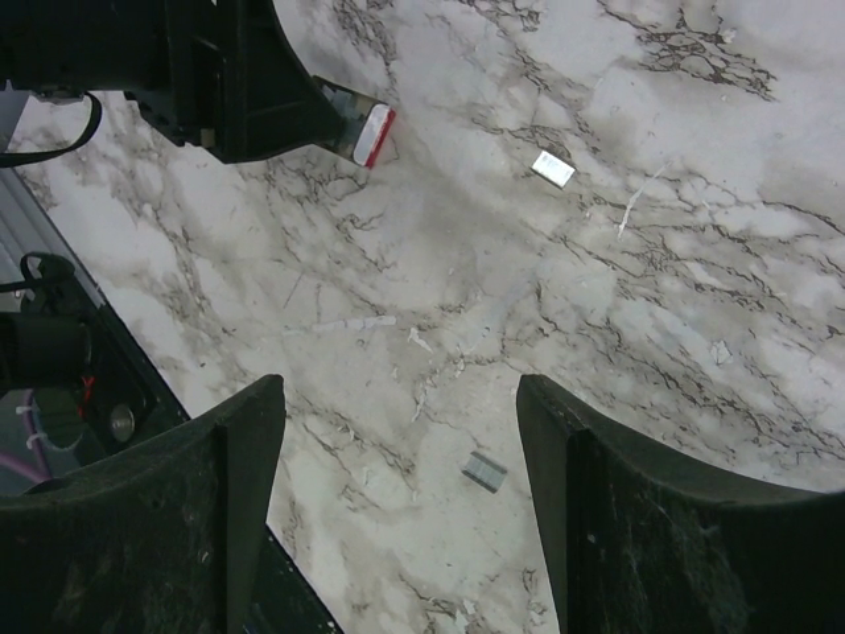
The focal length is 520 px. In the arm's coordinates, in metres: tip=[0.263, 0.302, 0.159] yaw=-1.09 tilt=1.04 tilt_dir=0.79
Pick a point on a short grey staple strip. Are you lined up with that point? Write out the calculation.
Short grey staple strip: pixel (483, 469)
Spot straight below the gripper: (532, 372)
Error right in the image ~ -0.029 m
Error up in the image ~ -0.053 m
Image right, in the arm's axes = (cos(yaw), sin(yaw)) = (cos(-1.09), sin(-1.09)) = (0.462, -0.887)
Image up, in the arm's axes = (-sin(yaw), cos(yaw)) = (0.887, 0.462)
Move = error right * image right + error up * image up = -0.029 * (0.462, -0.887) + (-0.053) * (0.887, 0.462) = (-0.060, 0.001) m
Goal = tip + move = (0.263, 0.302) + (-0.060, 0.001) = (0.203, 0.303) m
Distance to move = sqrt((-0.060)**2 + 0.001**2) = 0.060 m
Lined up (within 0.02 m)? 0.060 >= 0.02, so no
